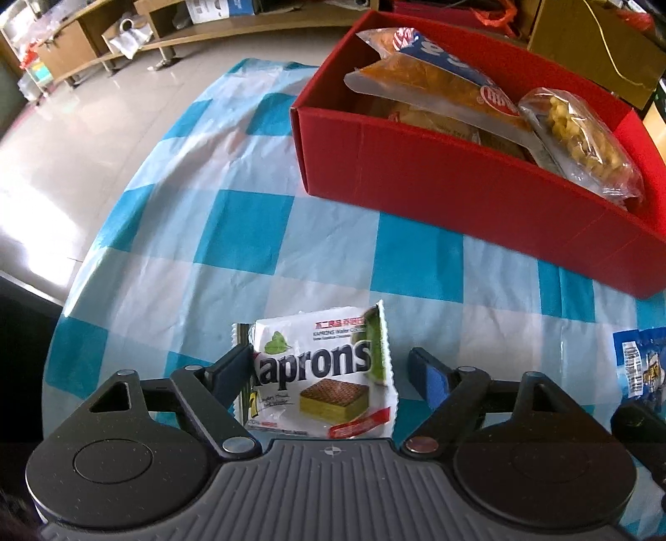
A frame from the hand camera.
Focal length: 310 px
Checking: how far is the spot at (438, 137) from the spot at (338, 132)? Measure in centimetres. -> 4.8 centimetres
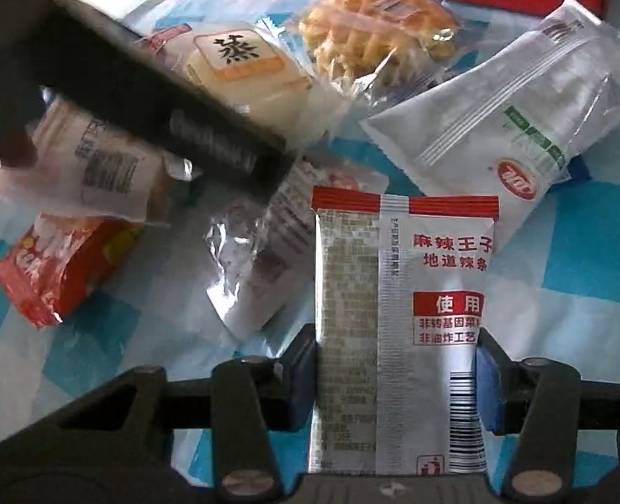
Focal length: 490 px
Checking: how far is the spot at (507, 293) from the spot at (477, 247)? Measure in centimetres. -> 5.5 centimetres
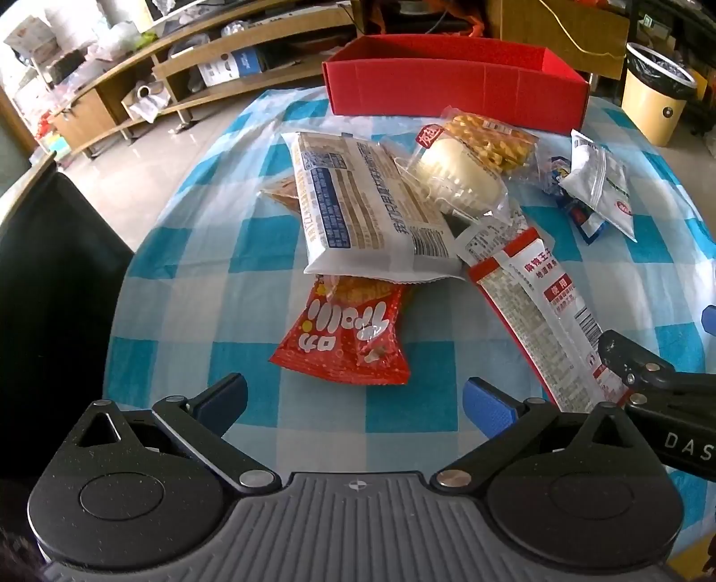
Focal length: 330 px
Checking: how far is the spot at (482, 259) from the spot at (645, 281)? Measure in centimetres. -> 15.9 centimetres
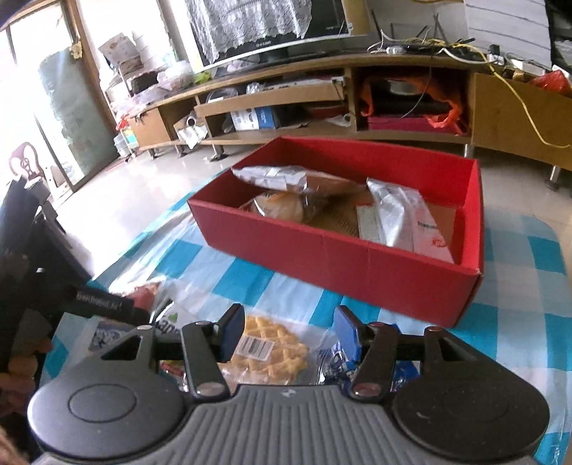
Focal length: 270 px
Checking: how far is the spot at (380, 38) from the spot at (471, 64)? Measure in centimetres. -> 44.2 centimetres
